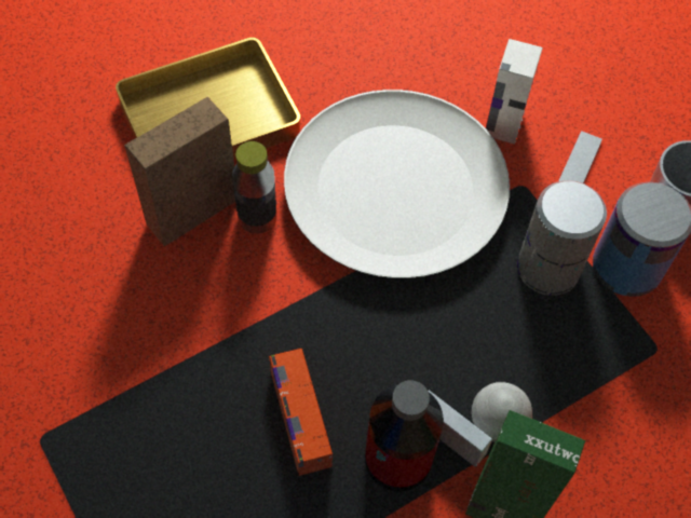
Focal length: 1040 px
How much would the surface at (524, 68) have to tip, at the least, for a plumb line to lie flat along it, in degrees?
89
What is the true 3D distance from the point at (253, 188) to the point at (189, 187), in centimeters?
6.5
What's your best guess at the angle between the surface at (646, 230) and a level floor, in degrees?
1
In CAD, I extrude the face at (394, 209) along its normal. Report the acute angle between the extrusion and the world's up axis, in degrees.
0
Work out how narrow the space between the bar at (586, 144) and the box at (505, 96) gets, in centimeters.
6.2
